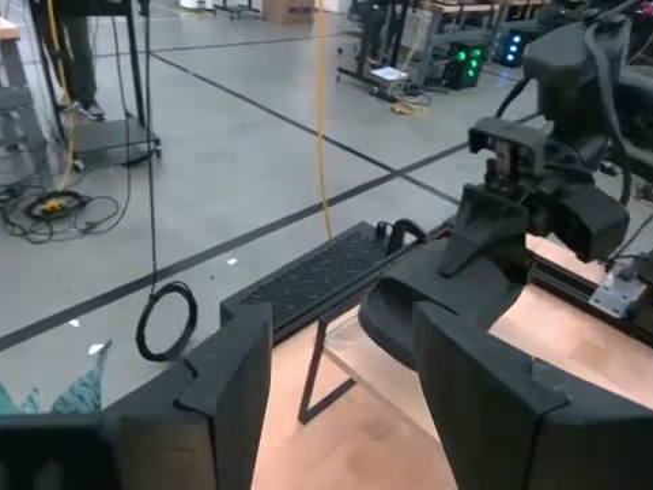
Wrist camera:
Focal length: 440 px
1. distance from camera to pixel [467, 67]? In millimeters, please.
approximately 5014 millimeters
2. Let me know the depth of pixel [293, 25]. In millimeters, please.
approximately 5954 millimeters
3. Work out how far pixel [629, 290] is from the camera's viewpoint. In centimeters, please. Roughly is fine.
approximately 78 centimeters
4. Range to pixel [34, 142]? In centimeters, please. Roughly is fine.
approximately 229 centimeters
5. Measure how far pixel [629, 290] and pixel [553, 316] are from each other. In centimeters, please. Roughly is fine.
approximately 15 centimeters
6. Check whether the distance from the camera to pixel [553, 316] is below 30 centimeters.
no
